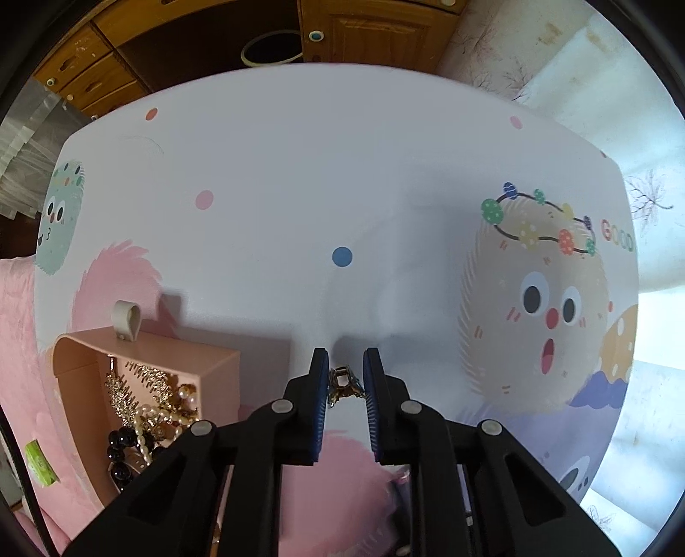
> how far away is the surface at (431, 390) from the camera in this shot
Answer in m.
0.140 m
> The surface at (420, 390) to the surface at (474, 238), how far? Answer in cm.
9.6 cm
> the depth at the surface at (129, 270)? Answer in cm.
13.6 cm
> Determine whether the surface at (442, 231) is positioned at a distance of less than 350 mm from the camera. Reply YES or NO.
YES
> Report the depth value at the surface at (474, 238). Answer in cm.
14.2 cm
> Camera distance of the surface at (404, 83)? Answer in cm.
14.2 cm
